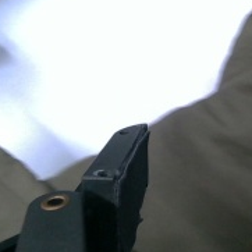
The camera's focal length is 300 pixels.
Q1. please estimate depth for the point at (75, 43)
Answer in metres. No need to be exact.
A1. The depth is 0.29 metres.

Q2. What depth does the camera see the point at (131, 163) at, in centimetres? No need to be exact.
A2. 8 centimetres from the camera.

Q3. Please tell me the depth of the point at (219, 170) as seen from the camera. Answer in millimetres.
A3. The camera is 170 millimetres from the point at (219, 170).

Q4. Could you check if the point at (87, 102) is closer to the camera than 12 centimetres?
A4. no

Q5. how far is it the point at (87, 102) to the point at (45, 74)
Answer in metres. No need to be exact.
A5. About 0.06 metres, straight-line.

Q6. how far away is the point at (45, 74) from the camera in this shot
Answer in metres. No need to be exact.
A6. I'd say 0.29 metres.

